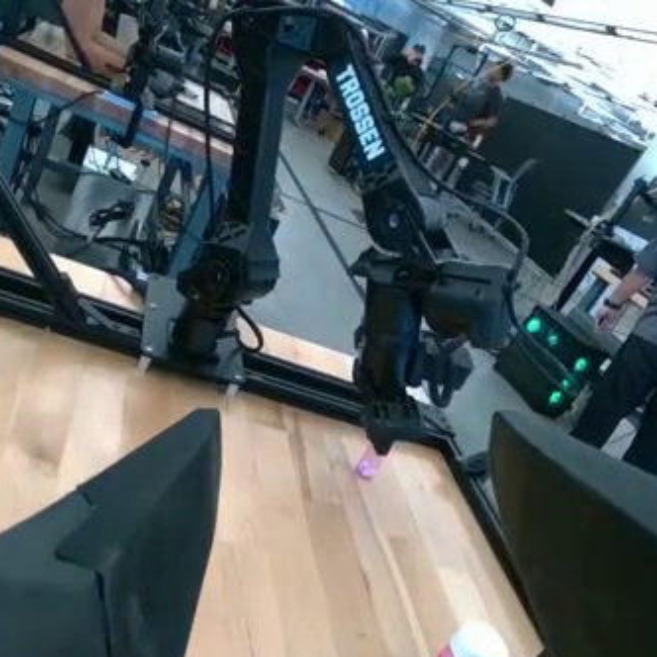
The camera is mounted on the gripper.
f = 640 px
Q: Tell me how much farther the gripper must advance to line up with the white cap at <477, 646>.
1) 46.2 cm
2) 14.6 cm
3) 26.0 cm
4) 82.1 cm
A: 3
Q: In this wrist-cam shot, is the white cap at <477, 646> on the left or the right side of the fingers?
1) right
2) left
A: 1
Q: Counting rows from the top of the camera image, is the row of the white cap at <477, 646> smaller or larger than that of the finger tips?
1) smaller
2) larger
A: 2
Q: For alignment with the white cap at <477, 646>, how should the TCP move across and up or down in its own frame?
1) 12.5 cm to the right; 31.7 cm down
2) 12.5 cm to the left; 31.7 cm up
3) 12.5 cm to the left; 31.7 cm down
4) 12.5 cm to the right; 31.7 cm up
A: 1
